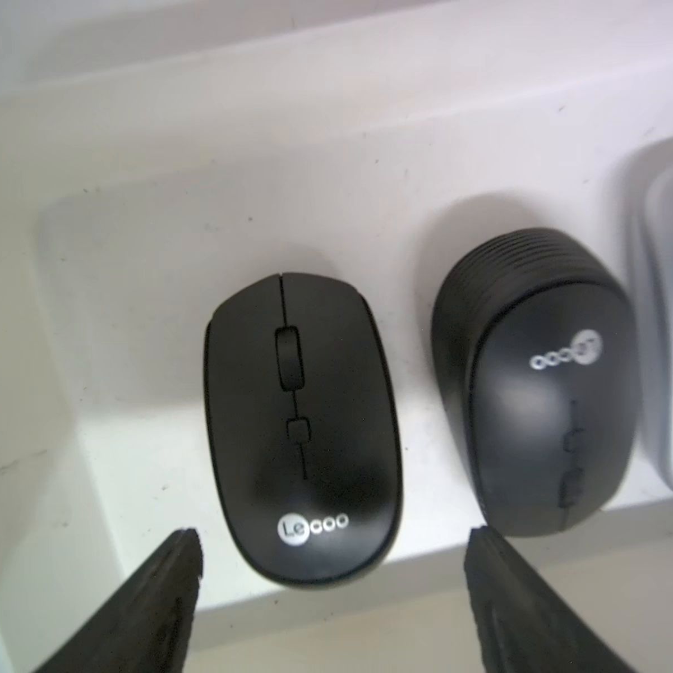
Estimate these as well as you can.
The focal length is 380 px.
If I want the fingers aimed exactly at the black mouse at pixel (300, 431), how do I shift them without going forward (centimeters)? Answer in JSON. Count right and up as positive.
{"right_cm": -1.1, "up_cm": 1.3}
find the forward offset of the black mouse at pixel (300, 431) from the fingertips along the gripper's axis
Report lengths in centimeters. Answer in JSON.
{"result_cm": 2.6}
